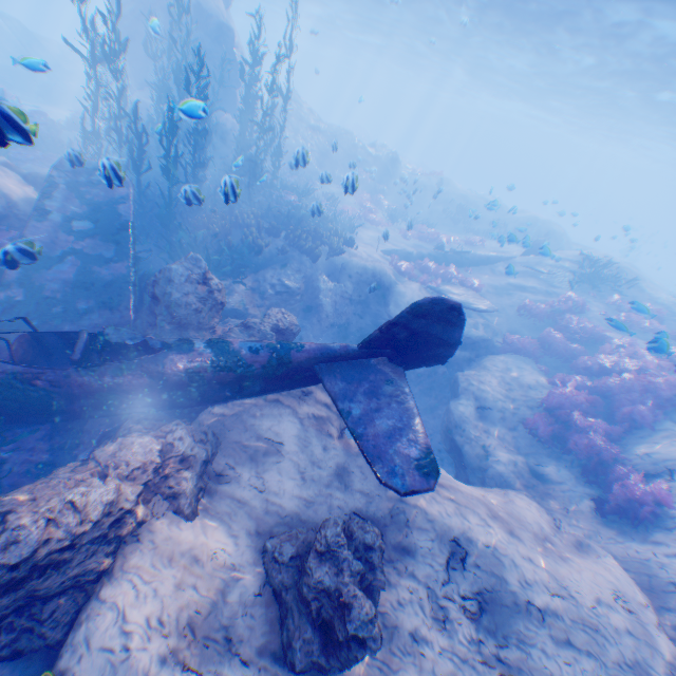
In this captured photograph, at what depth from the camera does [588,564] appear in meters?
5.84

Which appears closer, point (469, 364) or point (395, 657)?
point (395, 657)

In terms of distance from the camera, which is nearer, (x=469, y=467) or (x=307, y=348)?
(x=307, y=348)

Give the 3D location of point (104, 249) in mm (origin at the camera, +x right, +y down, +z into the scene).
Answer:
(-5521, -2081, 7977)

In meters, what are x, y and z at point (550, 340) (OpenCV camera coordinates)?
(8.92, 0.11, 14.17)

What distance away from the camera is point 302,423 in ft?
20.9

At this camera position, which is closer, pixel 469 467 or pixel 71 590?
pixel 71 590

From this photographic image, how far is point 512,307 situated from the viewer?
1647 centimetres

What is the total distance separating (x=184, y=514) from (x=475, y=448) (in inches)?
325

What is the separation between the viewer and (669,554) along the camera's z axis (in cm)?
679

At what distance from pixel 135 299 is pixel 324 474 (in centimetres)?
573

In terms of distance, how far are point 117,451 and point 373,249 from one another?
52.0ft

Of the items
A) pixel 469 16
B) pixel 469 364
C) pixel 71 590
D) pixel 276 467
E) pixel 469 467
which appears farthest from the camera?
pixel 469 16

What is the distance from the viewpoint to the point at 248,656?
3.74m

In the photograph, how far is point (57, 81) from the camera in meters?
27.7

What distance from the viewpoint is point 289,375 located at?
6008 mm

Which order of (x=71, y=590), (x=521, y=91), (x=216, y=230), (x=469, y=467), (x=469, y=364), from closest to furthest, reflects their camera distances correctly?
(x=71, y=590) → (x=469, y=467) → (x=216, y=230) → (x=469, y=364) → (x=521, y=91)

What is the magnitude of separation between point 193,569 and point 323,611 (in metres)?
1.65

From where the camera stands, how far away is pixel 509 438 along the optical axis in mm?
10695

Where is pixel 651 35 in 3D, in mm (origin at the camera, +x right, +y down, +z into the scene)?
(15274, -14759, 16484)

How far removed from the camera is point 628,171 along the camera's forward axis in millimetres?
78375

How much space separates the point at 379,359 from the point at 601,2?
21098 millimetres

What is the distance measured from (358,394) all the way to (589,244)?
60119 millimetres
